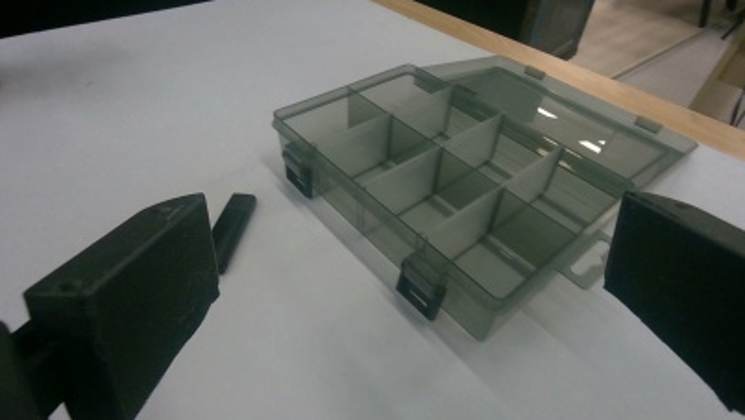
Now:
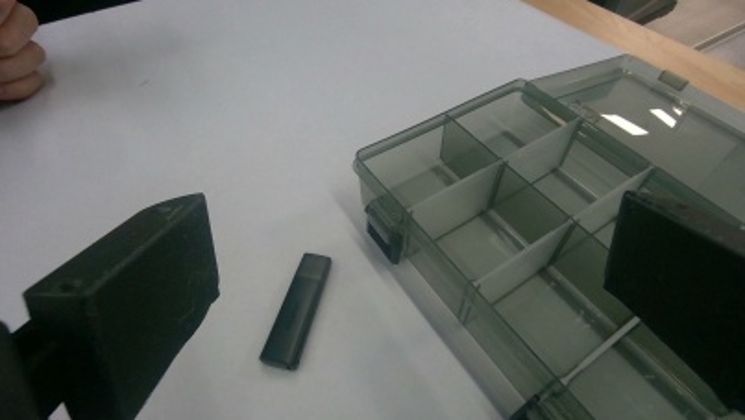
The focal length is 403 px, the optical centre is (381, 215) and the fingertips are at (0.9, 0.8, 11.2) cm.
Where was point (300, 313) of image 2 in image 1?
[227, 233]
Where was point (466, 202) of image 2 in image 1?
[365, 148]
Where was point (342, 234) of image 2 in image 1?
[267, 183]
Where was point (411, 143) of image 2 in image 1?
[321, 109]
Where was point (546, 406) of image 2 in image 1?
[413, 259]
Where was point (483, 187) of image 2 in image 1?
[378, 138]
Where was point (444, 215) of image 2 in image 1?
[347, 158]
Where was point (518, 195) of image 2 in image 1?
[412, 149]
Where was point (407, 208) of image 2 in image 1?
[312, 143]
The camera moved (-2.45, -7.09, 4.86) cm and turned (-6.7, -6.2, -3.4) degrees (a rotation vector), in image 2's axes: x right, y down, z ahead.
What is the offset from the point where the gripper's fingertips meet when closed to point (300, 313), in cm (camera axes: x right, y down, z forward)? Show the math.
Match in image 1: (227, 233)
Lens distortion: small
With the camera's turn undone = (227, 233) rotated by (6.7, 6.2, 3.4) degrees = (275, 178)
Parallax in y = 178 - 313 = -135 px
Pixels from centre = 178 - 215 = -37 px
Depth = (focal length * move down - pixels from centre * move ahead) / parallax = (403 * (-7.09) - (-37) * 4.86) / (-135) = (-2857.27 - (-179.82)) / (-135) = -2677.45 / (-135) = 19.8 cm
Right of the camera = (x - centre x) * depth / focal length = (300 - 381) * 19.8 / 403 = -4.0 cm
Down from the camera = (y - centre y) * depth / focal length = (313 - 215) * 19.8 / 403 = 4.8 cm
Offset = (right, down, depth) - fingertips = (-4.0, 4.8, 19.8) - (0.9, 0.8, 11.2) = (-4.9, 4.0, 8.6) cm
If I closed now, would that point be between the fingertips? no
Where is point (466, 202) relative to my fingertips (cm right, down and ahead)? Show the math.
Match in image 1: (365, 148)
Lens distortion: small
With the camera's turn undone = (365, 148) rotated by (6.7, 6.2, 3.4) degrees = (414, 99)
Parallax in y = 99 - 202 = -103 px
Pixels from centre = 99 - 215 = -116 px
Depth = (focal length * move down - pixels from centre * move ahead) / parallax = (403 * (-7.09) - (-116) * 4.86) / (-103) = (-2857.27 - (-563.76)) / (-103) = -2293.51 / (-103) = 22.3 cm
Right of the camera = (x - centre x) * depth / focal length = (466 - 381) * 22.3 / 403 = 4.7 cm
Down from the camera = (y - centre y) * depth / focal length = (202 - 215) * 22.3 / 403 = -0.7 cm
Offset = (right, down, depth) - fingertips = (4.7, -0.7, 22.3) - (0.9, 0.8, 11.2) = (3.8, -1.5, 11.1) cm
If I closed now, would that point be between the fingertips? no
